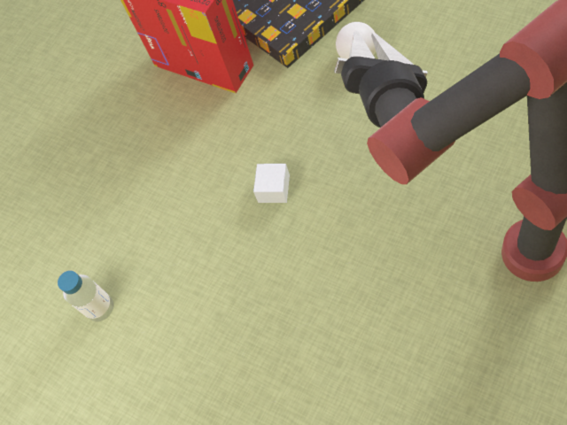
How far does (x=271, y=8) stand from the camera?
123.0 centimetres

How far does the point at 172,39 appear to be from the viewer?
1.144 meters

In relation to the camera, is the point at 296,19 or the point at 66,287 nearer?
the point at 66,287

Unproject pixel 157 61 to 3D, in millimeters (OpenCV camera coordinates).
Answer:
(-220, -263, 1238)

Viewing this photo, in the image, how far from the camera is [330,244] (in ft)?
3.414

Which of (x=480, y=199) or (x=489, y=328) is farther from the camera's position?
(x=480, y=199)

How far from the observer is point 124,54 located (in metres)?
1.285

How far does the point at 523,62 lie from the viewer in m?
0.643

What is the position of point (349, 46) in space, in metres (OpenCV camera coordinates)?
(0.105, -0.265, 1.132)

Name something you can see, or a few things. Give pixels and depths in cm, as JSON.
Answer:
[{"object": "bottle", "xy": [85, 296], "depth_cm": 98.1}]

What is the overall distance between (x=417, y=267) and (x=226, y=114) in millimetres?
415

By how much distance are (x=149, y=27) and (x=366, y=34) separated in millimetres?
349

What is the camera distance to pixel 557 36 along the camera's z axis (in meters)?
0.622

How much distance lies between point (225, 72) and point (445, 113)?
0.534 metres

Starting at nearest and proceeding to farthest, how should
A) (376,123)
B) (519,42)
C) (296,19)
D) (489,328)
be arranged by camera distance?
(519,42) → (376,123) → (489,328) → (296,19)

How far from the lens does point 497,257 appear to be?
3.240ft

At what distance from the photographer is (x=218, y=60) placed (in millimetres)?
1131

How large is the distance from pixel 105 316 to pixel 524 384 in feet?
1.933
